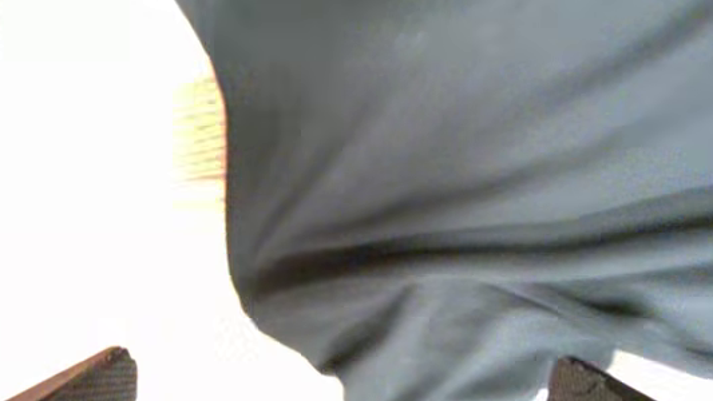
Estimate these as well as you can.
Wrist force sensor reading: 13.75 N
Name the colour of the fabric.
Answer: Grey
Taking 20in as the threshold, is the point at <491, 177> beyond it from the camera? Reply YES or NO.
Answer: NO.
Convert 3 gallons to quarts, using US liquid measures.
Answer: 3 US gallons equal 12 quarts.
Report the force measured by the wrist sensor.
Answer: 13.75 N
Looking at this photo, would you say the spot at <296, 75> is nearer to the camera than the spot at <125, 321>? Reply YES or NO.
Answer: YES.
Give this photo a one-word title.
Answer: Folds
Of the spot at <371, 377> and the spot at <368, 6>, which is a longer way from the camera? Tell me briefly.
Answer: The spot at <371, 377> is the farther one.
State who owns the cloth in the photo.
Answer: Can't tell from the photo.
